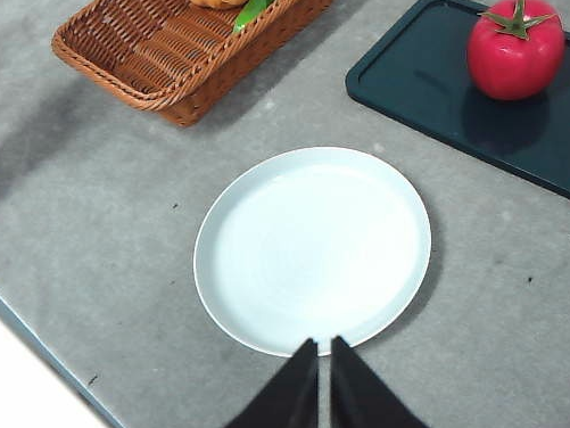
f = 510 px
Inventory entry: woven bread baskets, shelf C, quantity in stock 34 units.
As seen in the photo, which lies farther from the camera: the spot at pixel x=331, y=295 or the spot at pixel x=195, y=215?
The spot at pixel x=195, y=215
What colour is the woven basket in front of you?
The woven basket is orange-brown.
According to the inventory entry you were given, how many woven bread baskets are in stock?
34 units
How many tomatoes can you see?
One
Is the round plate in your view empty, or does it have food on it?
It is empty
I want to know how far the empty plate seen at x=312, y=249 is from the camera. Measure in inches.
16.0 inches
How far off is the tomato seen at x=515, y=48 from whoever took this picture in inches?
15.3 inches
